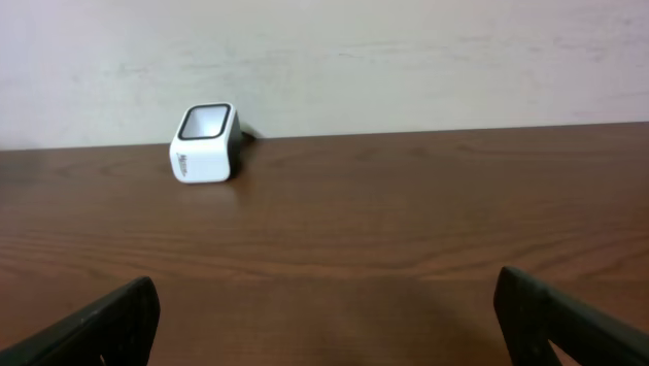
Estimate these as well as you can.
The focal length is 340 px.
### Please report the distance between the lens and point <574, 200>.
Roughly 392 mm from the viewpoint.

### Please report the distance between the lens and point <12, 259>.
Roughly 381 mm from the viewpoint.

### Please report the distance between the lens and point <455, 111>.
Roughly 561 mm from the viewpoint.

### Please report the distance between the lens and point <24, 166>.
Roughly 607 mm from the viewpoint.

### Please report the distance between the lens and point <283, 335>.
Roughly 274 mm from the viewpoint.

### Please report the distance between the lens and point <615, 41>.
Roughly 486 mm from the viewpoint.

